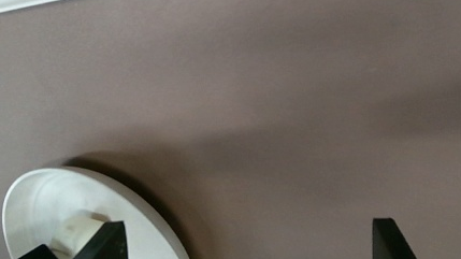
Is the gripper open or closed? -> It's open.
Need to know: does aligning with the plate @ (x=51, y=199) require a leftward move of the jaws? -> Yes
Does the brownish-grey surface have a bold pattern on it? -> No, it looks plain, with only soft shadows across it.
Given the gripper's current pointing direction, how far ahead of the fingertips is the plate @ (x=51, y=199)? Roughly is fine. -> It's 16 centimetres.
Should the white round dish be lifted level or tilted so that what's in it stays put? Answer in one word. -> Level
